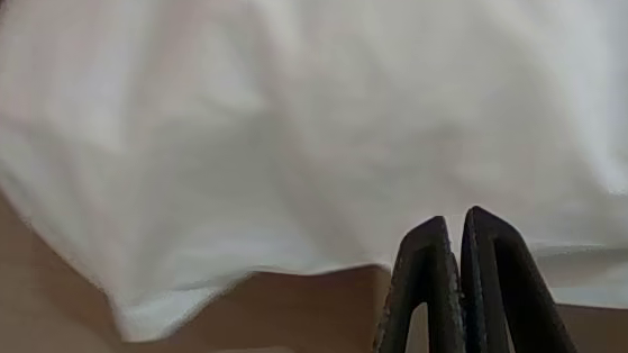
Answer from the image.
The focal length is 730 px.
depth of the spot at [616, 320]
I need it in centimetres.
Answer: Somewhere near 67.0 centimetres.
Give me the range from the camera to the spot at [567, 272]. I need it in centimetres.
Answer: Roughly 50.1 centimetres.
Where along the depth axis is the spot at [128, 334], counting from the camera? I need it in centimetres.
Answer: Approximately 56.2 centimetres.
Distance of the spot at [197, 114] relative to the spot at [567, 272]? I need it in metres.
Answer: I get 0.273 metres.
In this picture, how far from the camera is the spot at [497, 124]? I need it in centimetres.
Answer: I'd say 39.2 centimetres.
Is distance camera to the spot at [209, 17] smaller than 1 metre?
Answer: Yes
